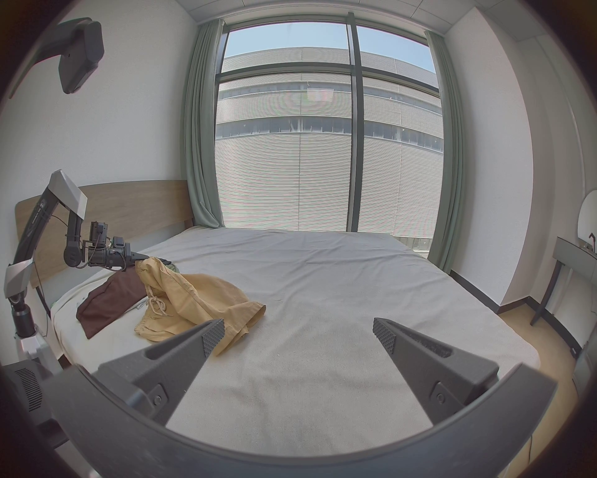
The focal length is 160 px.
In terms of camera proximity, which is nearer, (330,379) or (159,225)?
(330,379)

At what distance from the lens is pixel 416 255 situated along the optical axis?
90.6 cm

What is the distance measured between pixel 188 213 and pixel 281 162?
105.2cm

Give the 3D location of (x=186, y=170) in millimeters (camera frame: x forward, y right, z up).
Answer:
(1254, -1045, 640)

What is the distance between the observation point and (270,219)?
1571 millimetres

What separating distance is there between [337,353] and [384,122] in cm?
175.4

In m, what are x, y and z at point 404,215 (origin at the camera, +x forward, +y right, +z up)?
(1.409, 1.048, 0.228)

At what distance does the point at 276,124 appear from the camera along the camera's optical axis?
132.5 centimetres

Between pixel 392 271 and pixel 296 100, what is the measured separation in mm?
1648

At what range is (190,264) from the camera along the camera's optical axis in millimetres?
739

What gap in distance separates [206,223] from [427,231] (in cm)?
223.9

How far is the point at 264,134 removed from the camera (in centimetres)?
135.1

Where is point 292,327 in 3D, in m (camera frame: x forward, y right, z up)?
(0.412, -0.017, -0.246)

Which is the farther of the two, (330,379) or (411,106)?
(411,106)

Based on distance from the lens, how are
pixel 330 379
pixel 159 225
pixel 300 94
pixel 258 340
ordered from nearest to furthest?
1. pixel 330 379
2. pixel 258 340
3. pixel 159 225
4. pixel 300 94

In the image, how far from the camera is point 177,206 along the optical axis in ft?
4.113

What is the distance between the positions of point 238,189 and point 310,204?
71.9 centimetres

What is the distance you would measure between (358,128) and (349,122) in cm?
19.5

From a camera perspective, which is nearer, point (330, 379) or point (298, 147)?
point (330, 379)

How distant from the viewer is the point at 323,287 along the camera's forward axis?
60.9 centimetres

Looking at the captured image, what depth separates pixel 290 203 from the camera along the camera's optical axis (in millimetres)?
1532

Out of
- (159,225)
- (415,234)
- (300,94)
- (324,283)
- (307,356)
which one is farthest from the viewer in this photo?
(415,234)

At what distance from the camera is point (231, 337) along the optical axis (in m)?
0.335
